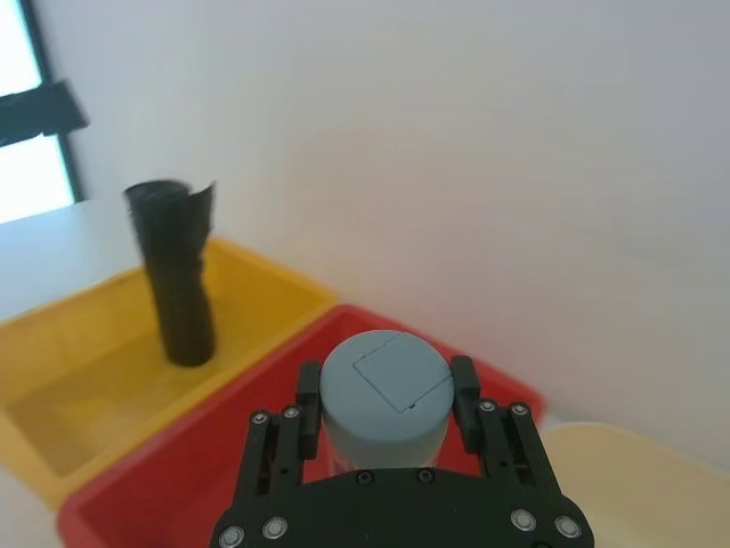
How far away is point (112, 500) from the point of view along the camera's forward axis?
20.4cm

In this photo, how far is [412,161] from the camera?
1.165 feet

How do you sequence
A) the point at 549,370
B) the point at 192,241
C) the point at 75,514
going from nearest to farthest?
1. the point at 75,514
2. the point at 192,241
3. the point at 549,370

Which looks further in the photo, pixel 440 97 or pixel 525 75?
pixel 440 97

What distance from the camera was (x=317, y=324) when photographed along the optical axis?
0.983 feet

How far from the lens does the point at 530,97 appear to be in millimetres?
281

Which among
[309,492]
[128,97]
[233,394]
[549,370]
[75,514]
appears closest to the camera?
[309,492]

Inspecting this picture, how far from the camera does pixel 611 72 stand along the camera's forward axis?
0.817ft

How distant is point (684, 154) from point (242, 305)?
1.190 feet

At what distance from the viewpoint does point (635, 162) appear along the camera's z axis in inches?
10.23

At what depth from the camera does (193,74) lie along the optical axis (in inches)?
19.15

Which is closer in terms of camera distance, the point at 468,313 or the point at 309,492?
the point at 309,492

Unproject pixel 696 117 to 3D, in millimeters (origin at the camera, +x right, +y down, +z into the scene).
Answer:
(173, -83, 234)

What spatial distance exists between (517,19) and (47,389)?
41.6cm

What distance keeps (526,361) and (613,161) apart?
0.555ft

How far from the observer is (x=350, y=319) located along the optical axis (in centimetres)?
32.0

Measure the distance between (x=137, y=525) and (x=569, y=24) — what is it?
0.353 m

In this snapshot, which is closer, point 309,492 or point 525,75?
point 309,492

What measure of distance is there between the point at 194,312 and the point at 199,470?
0.427ft

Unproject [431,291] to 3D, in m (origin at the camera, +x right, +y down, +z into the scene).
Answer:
(0.057, 0.015, 0.394)

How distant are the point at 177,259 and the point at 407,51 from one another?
220 mm

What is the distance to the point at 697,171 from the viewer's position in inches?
9.56

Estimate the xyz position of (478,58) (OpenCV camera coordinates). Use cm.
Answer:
(7.3, -14.1, 29.2)
